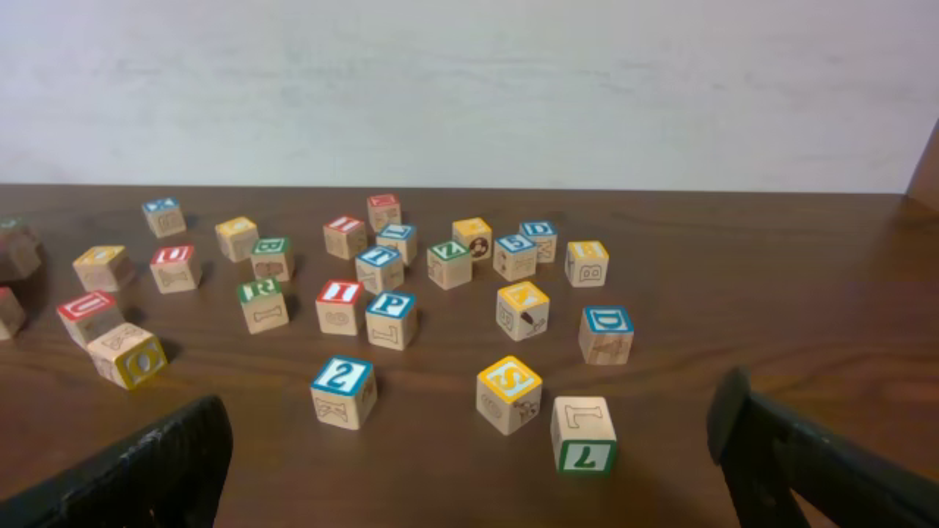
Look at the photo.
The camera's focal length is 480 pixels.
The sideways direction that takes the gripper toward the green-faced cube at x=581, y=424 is right.
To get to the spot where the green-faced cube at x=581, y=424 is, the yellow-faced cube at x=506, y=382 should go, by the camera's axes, 3.9 cm right, 1.8 cm down and 2.3 cm back.
